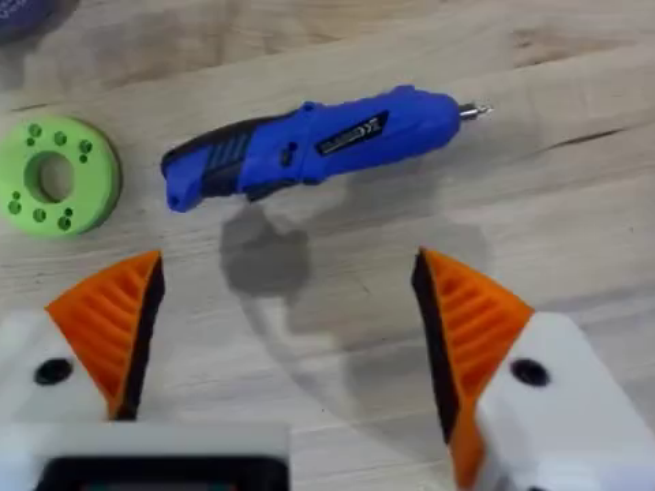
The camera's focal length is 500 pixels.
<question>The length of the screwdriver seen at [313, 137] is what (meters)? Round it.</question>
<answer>0.20 m</answer>
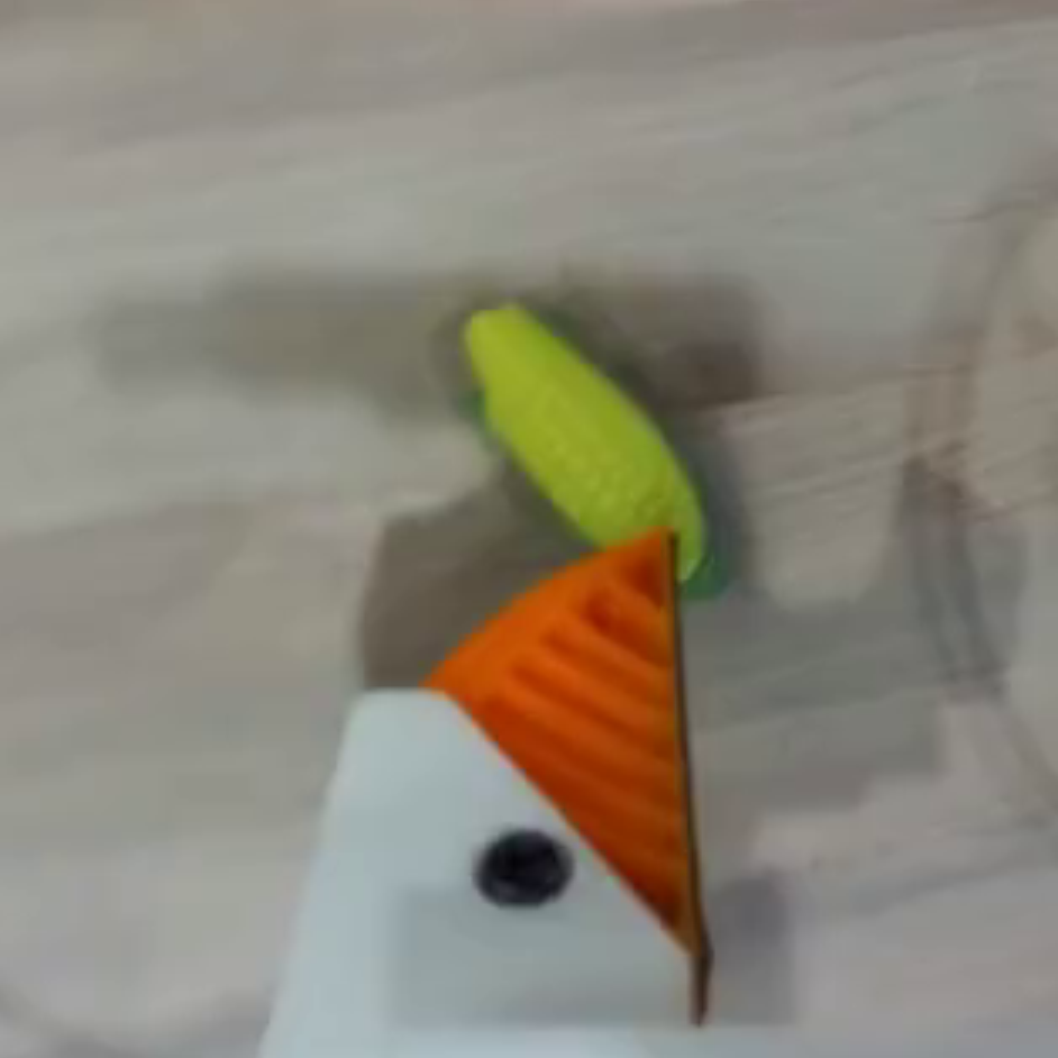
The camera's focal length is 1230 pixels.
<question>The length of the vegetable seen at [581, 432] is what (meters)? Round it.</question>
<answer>0.09 m</answer>
